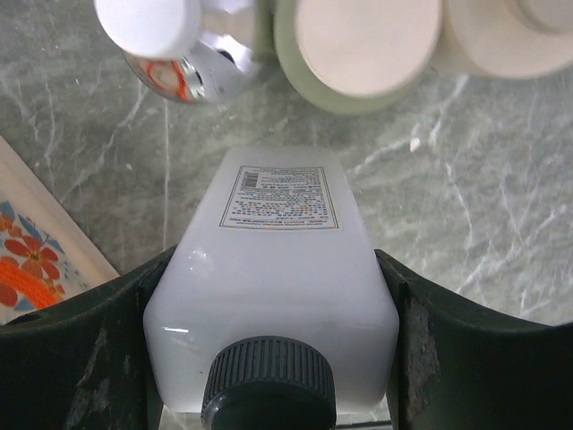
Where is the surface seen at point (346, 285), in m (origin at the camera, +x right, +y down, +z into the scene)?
(0.015, 0.021, 0.101)

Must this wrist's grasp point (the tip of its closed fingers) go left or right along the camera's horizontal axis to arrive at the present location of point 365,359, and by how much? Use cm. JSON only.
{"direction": "right", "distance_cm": 2.3}

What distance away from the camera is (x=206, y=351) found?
0.311 feet

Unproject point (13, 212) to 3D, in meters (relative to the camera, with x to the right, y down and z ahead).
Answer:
(-0.241, 0.000, 0.300)

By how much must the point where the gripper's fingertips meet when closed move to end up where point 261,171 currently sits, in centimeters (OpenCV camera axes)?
(-1.2, -3.7, 2.1)

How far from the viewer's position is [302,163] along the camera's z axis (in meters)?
0.186

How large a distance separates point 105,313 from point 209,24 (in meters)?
0.109

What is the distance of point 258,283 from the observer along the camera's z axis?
0.100 m

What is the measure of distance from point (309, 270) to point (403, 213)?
222 mm

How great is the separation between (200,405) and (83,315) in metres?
0.049

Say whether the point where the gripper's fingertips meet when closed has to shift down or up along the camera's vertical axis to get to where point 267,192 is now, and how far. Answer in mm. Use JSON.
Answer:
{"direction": "up", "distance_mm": 26}

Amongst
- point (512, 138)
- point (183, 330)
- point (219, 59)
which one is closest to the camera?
point (183, 330)

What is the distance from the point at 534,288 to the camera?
1.077 feet

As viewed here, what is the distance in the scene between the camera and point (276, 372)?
0.266 feet

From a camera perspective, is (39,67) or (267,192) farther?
(39,67)

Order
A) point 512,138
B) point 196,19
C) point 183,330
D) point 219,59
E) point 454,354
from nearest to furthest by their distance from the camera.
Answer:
1. point 454,354
2. point 183,330
3. point 196,19
4. point 219,59
5. point 512,138

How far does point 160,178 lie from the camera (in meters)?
0.307

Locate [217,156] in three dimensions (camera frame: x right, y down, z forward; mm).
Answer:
(-64, -47, 296)

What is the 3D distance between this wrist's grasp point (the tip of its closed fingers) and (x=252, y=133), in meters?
0.163

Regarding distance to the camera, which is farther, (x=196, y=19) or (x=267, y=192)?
(x=267, y=192)

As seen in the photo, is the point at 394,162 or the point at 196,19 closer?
the point at 196,19

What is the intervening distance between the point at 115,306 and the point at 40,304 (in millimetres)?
209

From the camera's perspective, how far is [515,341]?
0.053m

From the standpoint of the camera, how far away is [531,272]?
1.056ft

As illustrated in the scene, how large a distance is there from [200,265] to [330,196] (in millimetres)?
66

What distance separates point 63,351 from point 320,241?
3.07 inches

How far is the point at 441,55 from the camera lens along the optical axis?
0.153 m
